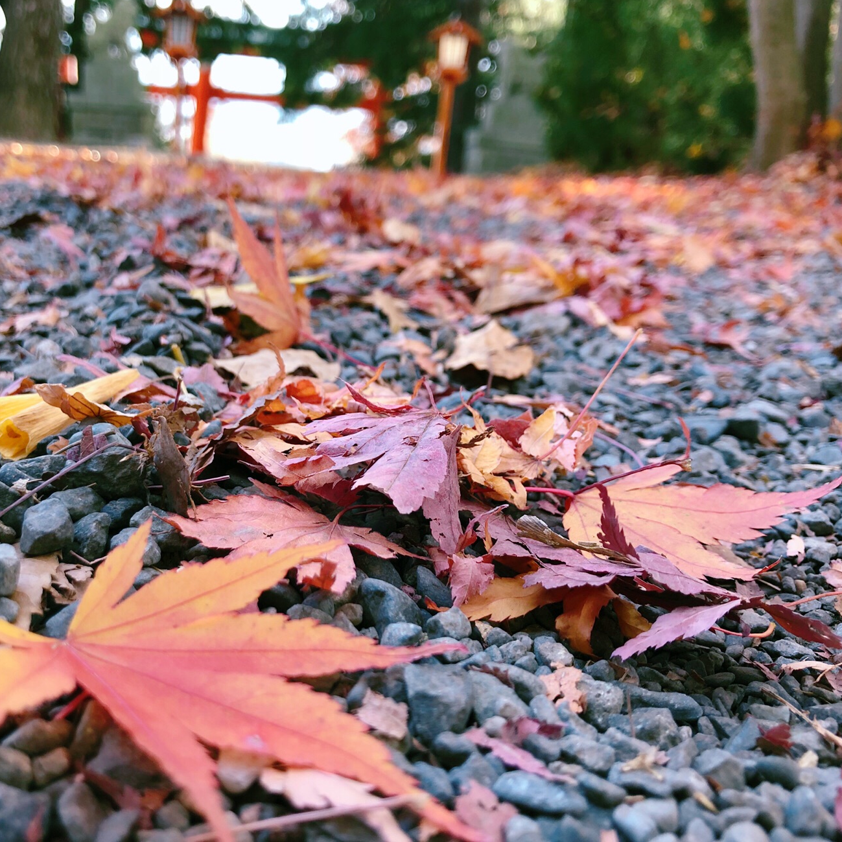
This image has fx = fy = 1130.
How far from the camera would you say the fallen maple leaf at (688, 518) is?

It's 10 in away.

